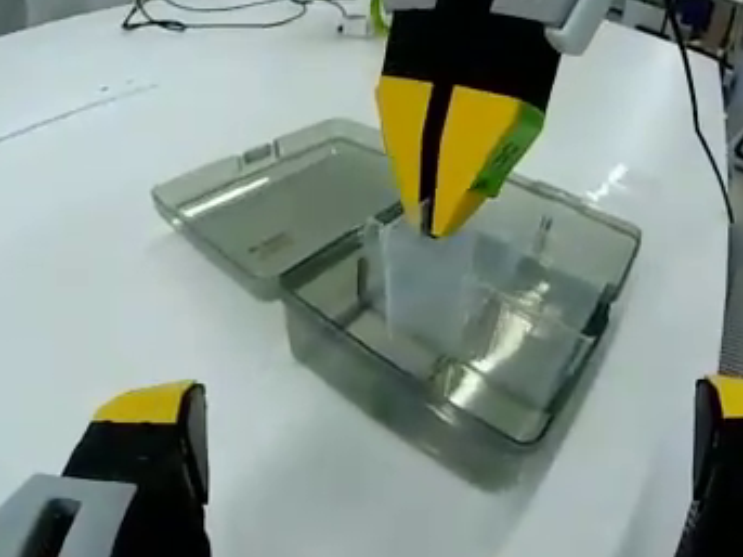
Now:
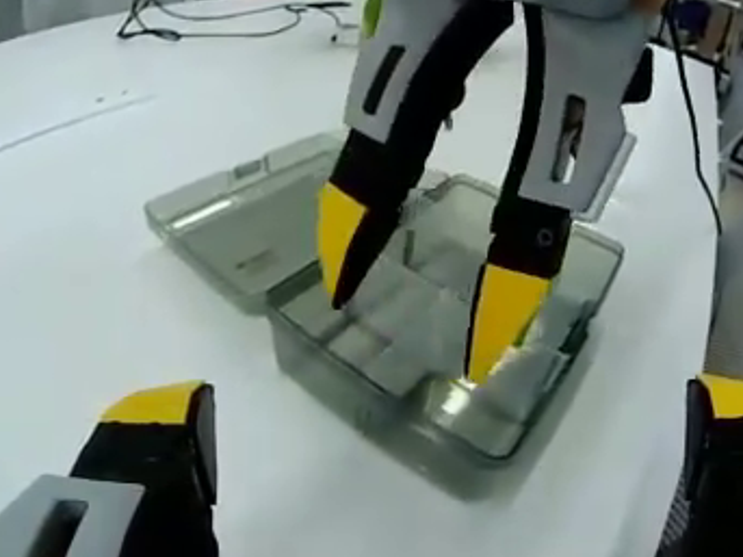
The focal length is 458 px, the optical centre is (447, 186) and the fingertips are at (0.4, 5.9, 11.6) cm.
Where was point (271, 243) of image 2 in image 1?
[285, 227]
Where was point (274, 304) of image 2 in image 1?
[289, 287]
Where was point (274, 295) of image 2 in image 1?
[289, 278]
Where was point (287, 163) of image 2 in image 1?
[297, 149]
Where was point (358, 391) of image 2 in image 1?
[377, 374]
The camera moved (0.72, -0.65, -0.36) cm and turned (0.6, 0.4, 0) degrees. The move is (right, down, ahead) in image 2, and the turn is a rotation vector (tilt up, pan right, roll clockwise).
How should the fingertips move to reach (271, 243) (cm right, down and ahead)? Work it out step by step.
Match in image 1: (285, 227)
Lens distortion: too large to triangulate
Depth ~ 23.0 cm
Right of the camera ~ -9.3 cm
Down from the camera ~ 3.0 cm
From the fingertips = (right, down, depth) - fingertips = (-9.3, 3.0, 23.0) - (0.4, 5.9, 11.6) = (-9.7, -2.9, 11.4) cm
Between the fingers? no
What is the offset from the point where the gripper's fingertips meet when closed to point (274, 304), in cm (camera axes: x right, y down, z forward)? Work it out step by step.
Match in image 1: (289, 287)
Lens distortion: too large to triangulate
Depth ~ 17.9 cm
Right of the camera ~ -7.3 cm
Down from the camera ~ 5.0 cm
From the fingertips = (right, down, depth) - fingertips = (-7.3, 5.0, 17.9) - (0.4, 5.9, 11.6) = (-7.7, -0.9, 6.3) cm
Between the fingers? no
